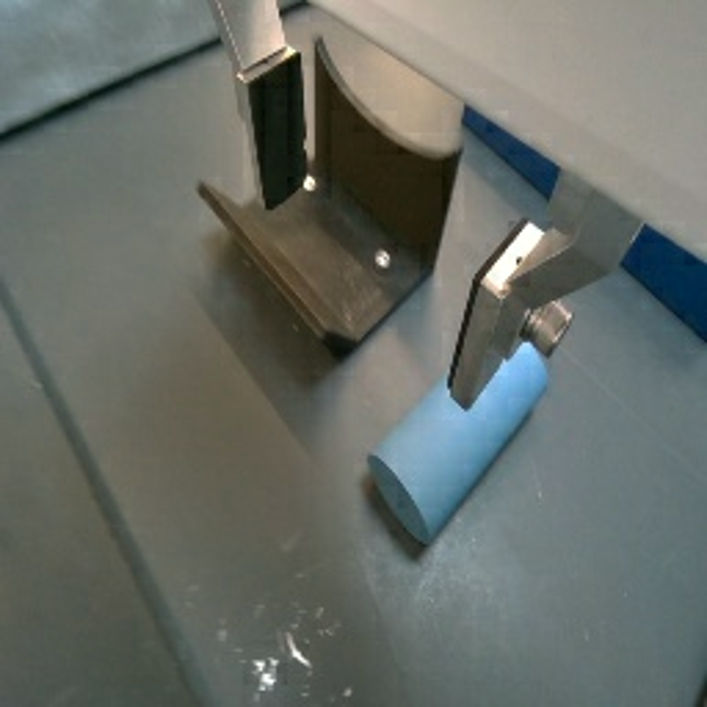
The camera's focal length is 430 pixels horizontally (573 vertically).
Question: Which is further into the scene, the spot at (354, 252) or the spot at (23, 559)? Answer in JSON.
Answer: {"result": "spot at (354, 252)"}

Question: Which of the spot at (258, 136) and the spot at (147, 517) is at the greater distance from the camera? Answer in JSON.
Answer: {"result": "spot at (147, 517)"}

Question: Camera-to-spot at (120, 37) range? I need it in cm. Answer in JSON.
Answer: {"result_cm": 36.9}

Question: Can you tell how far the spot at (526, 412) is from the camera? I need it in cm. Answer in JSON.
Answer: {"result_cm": 23.3}

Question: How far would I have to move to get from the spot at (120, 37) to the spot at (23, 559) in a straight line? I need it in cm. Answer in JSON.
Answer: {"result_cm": 34.0}

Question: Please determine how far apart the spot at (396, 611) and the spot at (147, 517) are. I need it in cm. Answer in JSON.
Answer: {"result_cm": 12.7}

